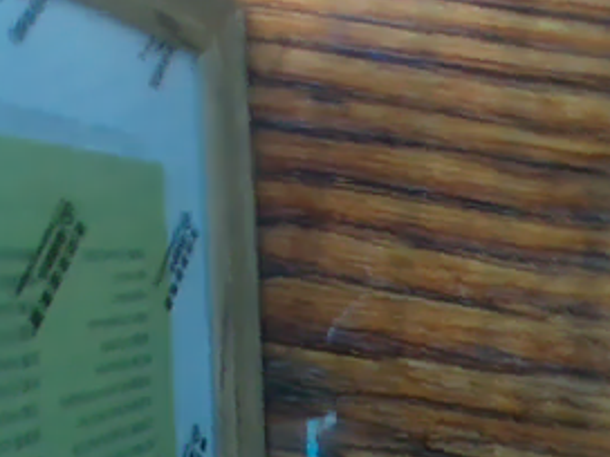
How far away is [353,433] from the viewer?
0.420m

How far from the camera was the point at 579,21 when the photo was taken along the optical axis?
42.2 cm

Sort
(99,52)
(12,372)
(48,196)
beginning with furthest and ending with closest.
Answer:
(99,52), (48,196), (12,372)

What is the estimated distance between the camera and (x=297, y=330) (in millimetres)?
424

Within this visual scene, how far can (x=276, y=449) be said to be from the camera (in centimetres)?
42.2

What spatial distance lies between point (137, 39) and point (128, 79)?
0.64 inches

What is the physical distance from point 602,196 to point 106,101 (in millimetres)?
208

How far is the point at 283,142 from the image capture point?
42.9cm

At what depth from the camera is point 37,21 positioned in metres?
0.294

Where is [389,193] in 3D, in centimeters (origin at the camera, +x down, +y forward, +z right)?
(-1.5, 42.4, 3.5)

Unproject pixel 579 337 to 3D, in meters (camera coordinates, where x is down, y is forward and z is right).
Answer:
(0.045, 0.414, 0.114)

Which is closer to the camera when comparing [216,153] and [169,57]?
[169,57]

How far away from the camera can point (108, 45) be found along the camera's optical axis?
33.3 cm

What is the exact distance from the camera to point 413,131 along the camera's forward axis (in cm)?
42.5

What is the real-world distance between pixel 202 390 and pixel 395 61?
158 millimetres

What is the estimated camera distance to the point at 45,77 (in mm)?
298

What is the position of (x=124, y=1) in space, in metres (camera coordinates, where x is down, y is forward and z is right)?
(-0.075, 0.340, -0.059)

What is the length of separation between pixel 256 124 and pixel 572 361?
0.166 metres

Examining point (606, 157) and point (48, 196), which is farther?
point (606, 157)

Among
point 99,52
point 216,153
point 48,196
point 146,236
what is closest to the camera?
point 48,196

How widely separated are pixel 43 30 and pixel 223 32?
0.410ft

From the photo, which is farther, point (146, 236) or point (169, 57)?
point (169, 57)

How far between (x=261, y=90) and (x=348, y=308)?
0.324 ft
